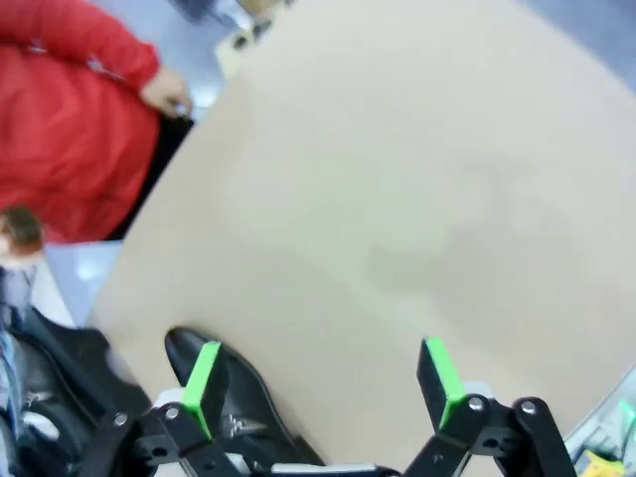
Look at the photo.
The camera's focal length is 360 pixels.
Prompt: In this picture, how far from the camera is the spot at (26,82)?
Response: 410 millimeters

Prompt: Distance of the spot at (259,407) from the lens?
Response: 378 millimeters

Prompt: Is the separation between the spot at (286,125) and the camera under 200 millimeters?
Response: No

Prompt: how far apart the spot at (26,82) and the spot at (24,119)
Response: 64 millimeters

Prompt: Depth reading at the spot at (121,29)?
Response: 489 millimeters

